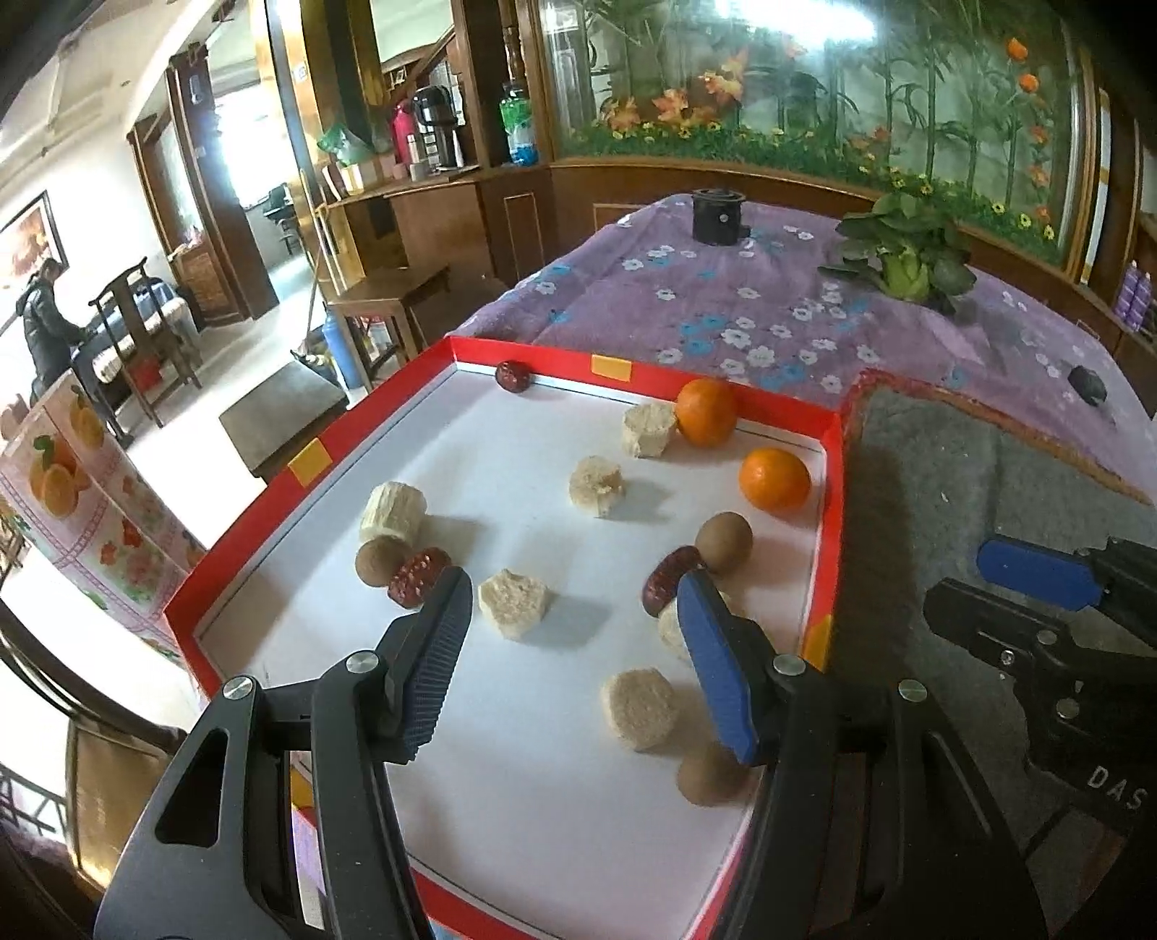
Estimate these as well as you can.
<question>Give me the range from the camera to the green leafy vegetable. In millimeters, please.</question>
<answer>roughly 308 mm</answer>
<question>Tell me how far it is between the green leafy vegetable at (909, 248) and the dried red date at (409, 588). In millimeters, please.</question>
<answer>roughly 504 mm</answer>
